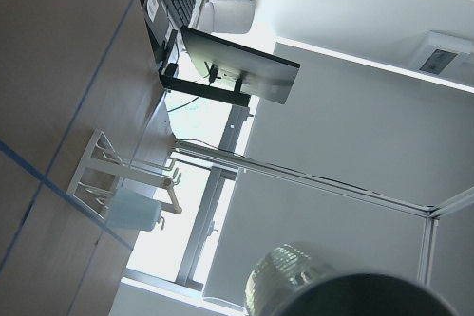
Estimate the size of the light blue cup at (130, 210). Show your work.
Actual size ≈ 9.0 cm
Edge pixels: (110, 206), (158, 217)
Apparent size = √((158 − 110)² + (217 − 206)²) = 49 px
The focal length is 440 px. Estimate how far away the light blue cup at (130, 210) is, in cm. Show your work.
Depth = focal length × actual size / apparent size = 440 × 9.0 / 49 = 80.8 cm
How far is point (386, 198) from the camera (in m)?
1.479
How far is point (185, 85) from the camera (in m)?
1.351
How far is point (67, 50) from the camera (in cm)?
65.4
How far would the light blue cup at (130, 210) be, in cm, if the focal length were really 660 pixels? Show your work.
Depth = focal length × actual size / apparent size = 660 × 9.0 / 49 = 121.2 cm
